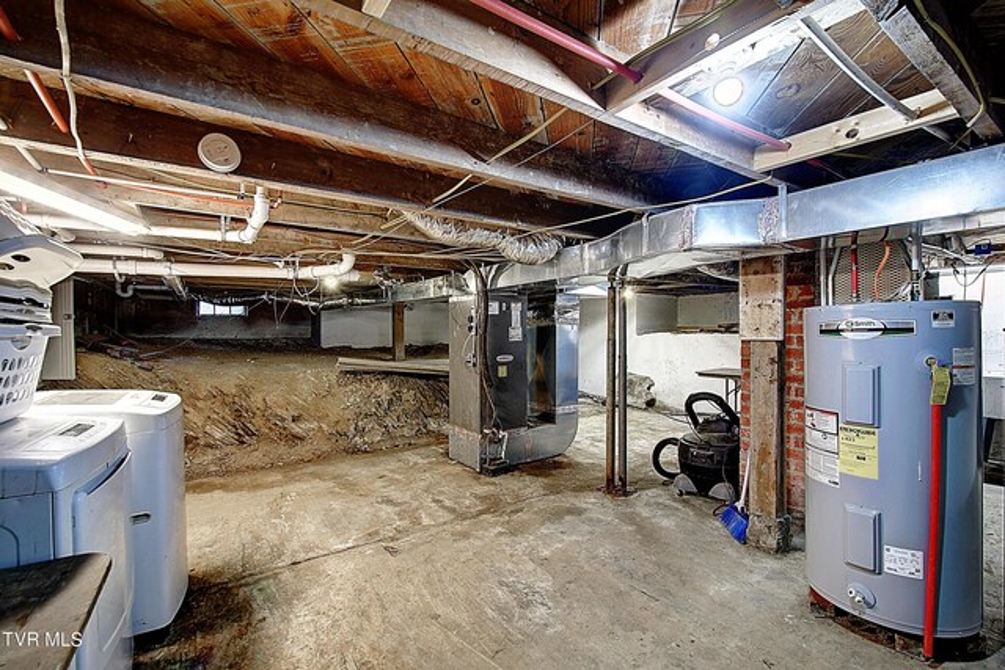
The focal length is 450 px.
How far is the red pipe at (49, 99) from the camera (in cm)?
128.8
